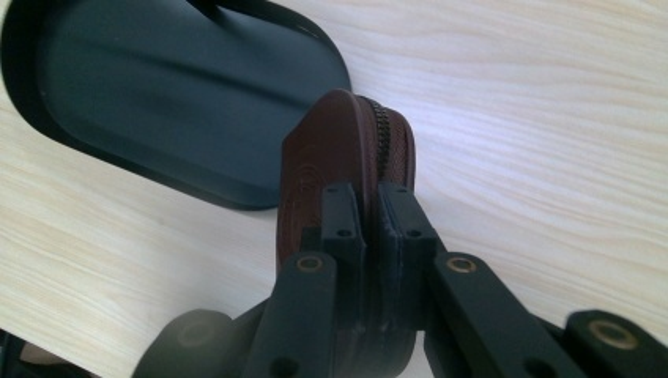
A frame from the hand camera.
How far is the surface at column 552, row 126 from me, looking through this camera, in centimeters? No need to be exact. Depth: 25 centimeters.
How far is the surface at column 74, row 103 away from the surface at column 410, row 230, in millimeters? Estimated: 340 millimeters.
